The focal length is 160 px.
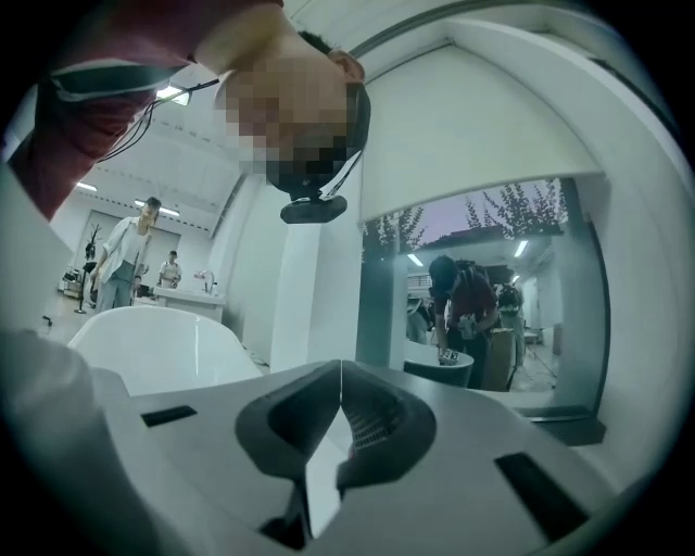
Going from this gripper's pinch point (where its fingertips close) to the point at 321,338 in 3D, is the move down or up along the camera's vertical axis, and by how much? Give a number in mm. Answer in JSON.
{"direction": "down", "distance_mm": 107}

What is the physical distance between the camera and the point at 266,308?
94.1cm

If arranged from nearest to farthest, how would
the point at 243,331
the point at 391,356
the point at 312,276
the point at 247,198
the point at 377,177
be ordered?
the point at 312,276, the point at 377,177, the point at 391,356, the point at 243,331, the point at 247,198

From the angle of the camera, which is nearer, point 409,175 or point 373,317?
point 409,175

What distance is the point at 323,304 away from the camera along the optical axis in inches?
16.90

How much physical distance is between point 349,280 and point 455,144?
1.784ft

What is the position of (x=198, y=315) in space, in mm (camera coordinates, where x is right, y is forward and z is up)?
(-871, 779, -226)

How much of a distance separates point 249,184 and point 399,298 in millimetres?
2397

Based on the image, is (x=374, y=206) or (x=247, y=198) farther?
(x=247, y=198)

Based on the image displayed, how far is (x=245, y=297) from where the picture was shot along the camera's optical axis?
1211 mm

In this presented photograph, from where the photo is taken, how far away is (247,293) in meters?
1.210

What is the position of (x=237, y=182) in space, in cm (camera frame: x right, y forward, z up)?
(-180.0, 226.1, 159.8)

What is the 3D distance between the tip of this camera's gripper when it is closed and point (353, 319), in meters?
0.416

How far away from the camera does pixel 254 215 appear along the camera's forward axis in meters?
1.637

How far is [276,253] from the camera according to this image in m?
1.018

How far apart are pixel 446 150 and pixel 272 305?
3.444 ft

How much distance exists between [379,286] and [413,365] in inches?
19.20

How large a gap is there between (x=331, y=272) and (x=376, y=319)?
38.5 cm

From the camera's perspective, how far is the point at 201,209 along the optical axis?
9.353 ft

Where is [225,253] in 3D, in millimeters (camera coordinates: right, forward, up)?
(-1394, 1678, 283)

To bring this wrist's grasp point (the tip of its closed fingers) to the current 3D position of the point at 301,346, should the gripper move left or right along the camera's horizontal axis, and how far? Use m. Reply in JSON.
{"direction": "left", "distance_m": 0.103}

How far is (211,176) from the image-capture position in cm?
220.6

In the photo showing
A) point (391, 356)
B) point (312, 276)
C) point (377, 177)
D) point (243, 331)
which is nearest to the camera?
point (312, 276)

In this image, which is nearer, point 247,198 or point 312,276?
point 312,276

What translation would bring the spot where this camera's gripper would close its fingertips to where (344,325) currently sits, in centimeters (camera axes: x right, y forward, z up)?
(0.9, 37.5, -9.0)

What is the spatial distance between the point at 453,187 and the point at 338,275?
0.401 meters

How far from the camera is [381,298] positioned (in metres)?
0.739
